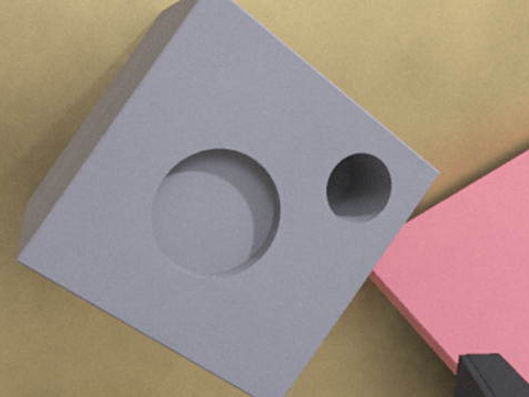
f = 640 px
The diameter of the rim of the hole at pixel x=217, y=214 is 0.03 metres.
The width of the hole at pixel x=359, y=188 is 0.02 metres.
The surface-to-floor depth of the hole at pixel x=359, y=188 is 0.02 metres.
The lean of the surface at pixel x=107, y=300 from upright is 90°.
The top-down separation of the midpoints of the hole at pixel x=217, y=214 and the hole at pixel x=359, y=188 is 0.04 metres.
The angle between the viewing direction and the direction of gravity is 21°.
